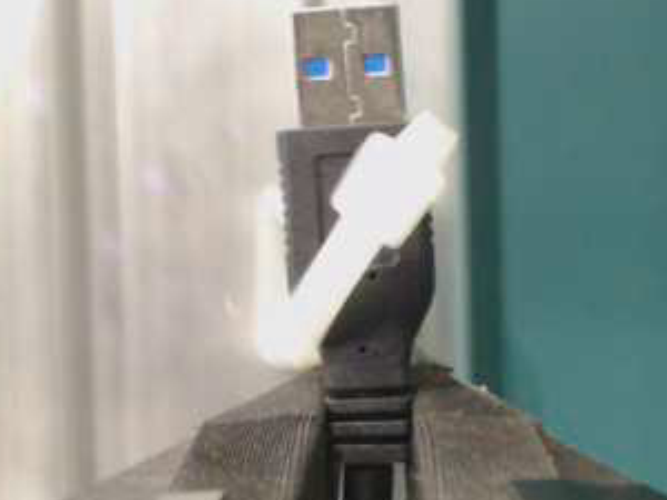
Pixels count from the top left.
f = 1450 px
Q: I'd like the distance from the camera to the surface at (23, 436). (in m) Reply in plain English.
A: About 0.19 metres from the camera.
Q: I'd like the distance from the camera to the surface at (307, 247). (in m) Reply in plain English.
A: About 0.14 metres from the camera.
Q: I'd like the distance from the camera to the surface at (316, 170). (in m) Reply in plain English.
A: About 0.14 metres from the camera.
